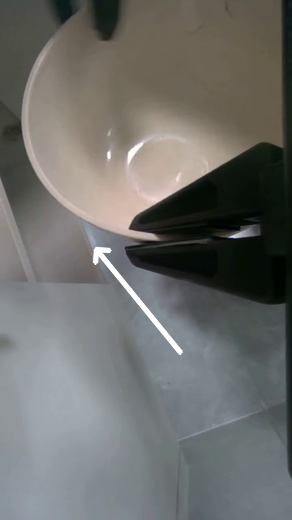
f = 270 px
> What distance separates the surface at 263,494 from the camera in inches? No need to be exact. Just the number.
17
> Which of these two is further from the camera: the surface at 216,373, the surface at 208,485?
surface at 216,373
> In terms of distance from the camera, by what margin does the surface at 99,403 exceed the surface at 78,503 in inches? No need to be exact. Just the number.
4
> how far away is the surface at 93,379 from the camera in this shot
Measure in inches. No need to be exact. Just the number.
14
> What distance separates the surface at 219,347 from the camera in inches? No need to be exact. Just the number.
28
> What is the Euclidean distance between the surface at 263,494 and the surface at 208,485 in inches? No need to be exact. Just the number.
4
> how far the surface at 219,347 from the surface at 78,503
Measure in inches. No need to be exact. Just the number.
21
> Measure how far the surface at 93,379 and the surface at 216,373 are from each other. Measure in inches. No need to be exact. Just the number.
17
